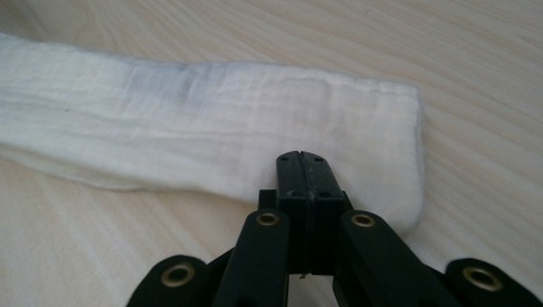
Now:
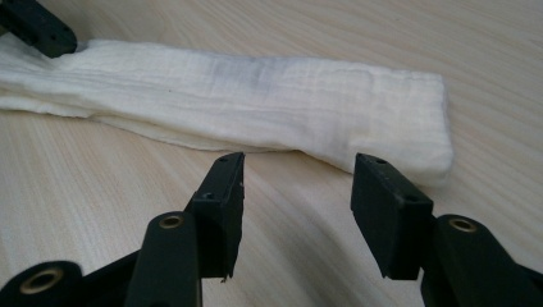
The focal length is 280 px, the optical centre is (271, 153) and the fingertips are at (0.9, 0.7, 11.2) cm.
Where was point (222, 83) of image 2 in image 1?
[140, 99]
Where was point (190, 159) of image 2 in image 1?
[95, 202]
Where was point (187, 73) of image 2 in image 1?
[97, 85]
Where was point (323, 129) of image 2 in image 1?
[260, 164]
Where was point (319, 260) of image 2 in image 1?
out of view
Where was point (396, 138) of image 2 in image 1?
[354, 177]
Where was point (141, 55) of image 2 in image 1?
[40, 59]
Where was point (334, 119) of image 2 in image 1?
[276, 147]
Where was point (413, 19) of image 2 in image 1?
[385, 12]
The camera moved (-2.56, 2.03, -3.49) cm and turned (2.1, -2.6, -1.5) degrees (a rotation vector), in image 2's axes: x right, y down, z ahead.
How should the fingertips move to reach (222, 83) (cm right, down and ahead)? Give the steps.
Same point in image 1: (140, 99)
Lens distortion: small
With the camera's turn undone = (140, 99) rotated by (-2.1, 2.6, 1.5) degrees = (157, 107)
Shift in x = 157 - 222 = -65 px
Pixels from centre = 157 - 271 = -114 px
Depth = (focal length * move right - pixels from centre * move ahead) / shift = (280 * (-2.56) - (-114) * (-3.49)) / (-65) = (-716.8 - 397.86) / (-65) = -1114.66 / (-65) = 17.1 cm
Right of the camera = (x - centre x) * depth / focal length = (222 - 271) * 17.1 / 280 = -3.0 cm
Down from the camera = (y - centre y) * depth / focal length = (83 - 153) * 17.1 / 280 = -4.3 cm
Offset = (right, down, depth) - fingertips = (-3.0, -4.3, 17.1) - (0.9, 0.7, 11.2) = (-3.9, -5.0, 5.9) cm
Would the fingertips close on that exact spot? no
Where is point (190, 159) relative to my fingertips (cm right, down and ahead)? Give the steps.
Same point in image 1: (95, 202)
Lens distortion: small
With the camera's turn undone = (95, 202) rotated by (-2.1, 2.6, 1.5) degrees = (110, 207)
Shift in x = 110 - 190 = -80 px
Pixels from centre = 110 - 271 = -161 px
Depth = (focal length * move right - pixels from centre * move ahead) / shift = (280 * (-2.56) - (-161) * (-3.49)) / (-80) = (-716.8 - 561.89) / (-80) = -1278.69 / (-80) = 16.0 cm
Right of the camera = (x - centre x) * depth / focal length = (190 - 271) * 16.0 / 280 = -4.6 cm
Down from the camera = (y - centre y) * depth / focal length = (159 - 153) * 16.0 / 280 = 0.3 cm
Offset = (right, down, depth) - fingertips = (-4.6, 0.3, 16.0) - (0.9, 0.7, 11.2) = (-5.5, -0.4, 4.8) cm
Would the fingertips close on that exact spot? no
